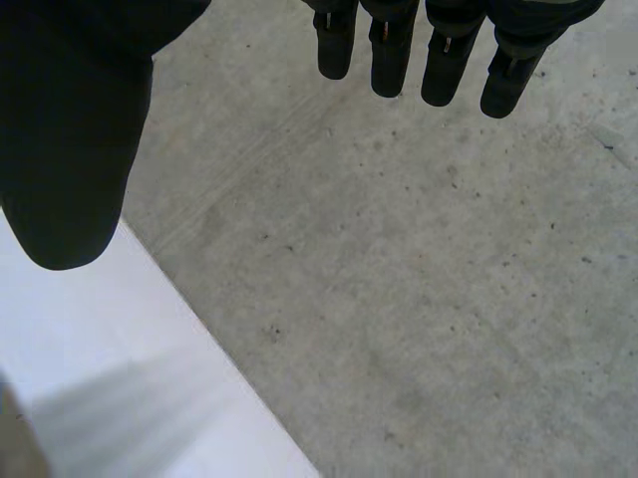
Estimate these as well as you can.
1. Camera distance of point (601, 233)?
[a] 11 inches [b] 19 inches [c] 34 inches
[b] 19 inches
2. Give me the depth of point (420, 155).
[a] 21 inches [b] 45 inches
[a] 21 inches
3. Is point (91, 384) in front of point (482, 352), as seen from the camera?
[a] Yes [b] No
[a] Yes
4. How far back from the lens is point (481, 274)?
[a] 32 inches [b] 20 inches
[b] 20 inches
5. In this image, is point (339, 183) over 30 inches away from the camera?
[a] No [b] Yes
[a] No
6. How far into the scene is point (504, 432), counting from the camera?
[a] 19 inches [b] 11 inches
[a] 19 inches
